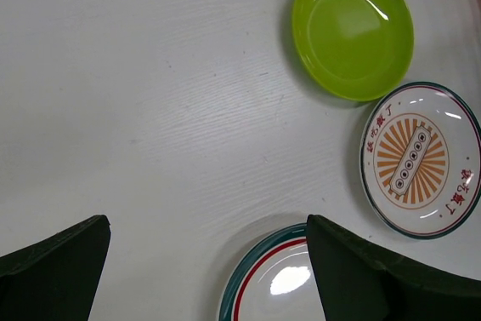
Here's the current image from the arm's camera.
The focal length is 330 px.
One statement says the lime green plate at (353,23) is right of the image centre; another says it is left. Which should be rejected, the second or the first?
the second
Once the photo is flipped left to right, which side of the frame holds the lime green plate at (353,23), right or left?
left
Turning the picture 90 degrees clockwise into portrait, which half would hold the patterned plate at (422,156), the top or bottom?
bottom
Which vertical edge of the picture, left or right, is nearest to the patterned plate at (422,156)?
right
